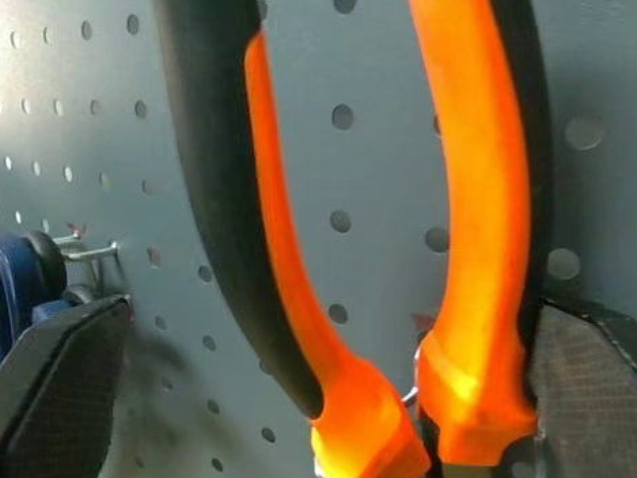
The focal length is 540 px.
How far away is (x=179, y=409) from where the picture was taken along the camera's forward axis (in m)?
0.188

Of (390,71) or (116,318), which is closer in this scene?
(116,318)

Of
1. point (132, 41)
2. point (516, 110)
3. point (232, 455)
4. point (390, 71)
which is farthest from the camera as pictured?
point (232, 455)

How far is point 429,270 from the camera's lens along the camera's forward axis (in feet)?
0.394

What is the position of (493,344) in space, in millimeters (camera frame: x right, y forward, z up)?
(29, 92, -18)

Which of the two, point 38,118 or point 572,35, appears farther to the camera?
point 38,118

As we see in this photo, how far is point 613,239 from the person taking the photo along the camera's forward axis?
100 millimetres

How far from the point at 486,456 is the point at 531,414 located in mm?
12

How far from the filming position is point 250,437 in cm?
16.8

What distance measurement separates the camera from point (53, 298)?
6.37 inches

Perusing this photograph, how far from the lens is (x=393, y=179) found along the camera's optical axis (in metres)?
0.120

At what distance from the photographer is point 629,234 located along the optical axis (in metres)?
0.098

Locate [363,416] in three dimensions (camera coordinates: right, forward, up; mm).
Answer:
(8, 91, -31)

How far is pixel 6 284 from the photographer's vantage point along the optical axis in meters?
0.155

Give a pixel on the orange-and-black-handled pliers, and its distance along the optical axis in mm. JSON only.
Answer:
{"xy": [473, 224], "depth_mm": 85}

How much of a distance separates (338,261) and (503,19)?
0.241 ft

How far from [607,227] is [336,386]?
0.185 feet

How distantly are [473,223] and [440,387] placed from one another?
0.032 m
